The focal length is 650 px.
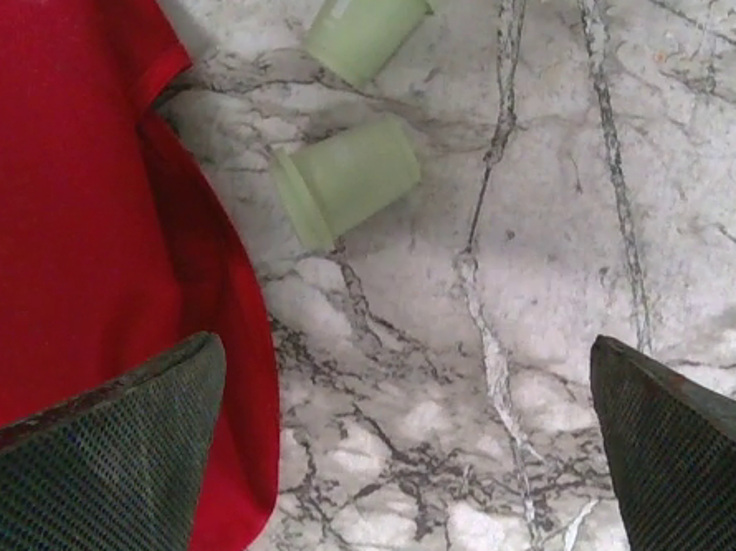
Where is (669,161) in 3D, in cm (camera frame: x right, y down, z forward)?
(10.2, -3.9, 21.1)

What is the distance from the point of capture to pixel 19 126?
20.4 centimetres

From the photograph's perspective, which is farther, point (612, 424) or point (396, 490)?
point (396, 490)

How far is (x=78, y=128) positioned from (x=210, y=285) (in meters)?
0.062

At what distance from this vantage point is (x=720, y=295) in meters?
0.205

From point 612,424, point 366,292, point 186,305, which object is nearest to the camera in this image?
point 612,424

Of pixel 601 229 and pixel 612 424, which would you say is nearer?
pixel 612 424

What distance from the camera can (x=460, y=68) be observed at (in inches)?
8.86

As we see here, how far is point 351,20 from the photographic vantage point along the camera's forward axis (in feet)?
0.670

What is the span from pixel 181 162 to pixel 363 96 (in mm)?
67

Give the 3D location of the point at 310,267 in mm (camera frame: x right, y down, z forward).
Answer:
(-20, -3, 227)

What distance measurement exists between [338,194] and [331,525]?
0.360 feet

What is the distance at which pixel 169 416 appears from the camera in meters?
0.121

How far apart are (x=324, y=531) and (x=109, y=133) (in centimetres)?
14.5

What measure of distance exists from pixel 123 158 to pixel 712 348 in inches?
7.68

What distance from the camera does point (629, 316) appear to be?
0.686 feet

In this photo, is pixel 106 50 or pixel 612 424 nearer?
pixel 612 424

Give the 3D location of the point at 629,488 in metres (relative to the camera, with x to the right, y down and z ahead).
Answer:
(0.050, 0.041, 0.120)

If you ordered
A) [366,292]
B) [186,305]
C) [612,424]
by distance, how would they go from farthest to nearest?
[366,292] > [186,305] > [612,424]

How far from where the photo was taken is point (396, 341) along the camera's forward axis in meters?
0.220

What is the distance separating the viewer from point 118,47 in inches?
8.49

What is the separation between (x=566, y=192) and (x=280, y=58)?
0.370 ft

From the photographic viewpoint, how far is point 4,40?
20.8cm
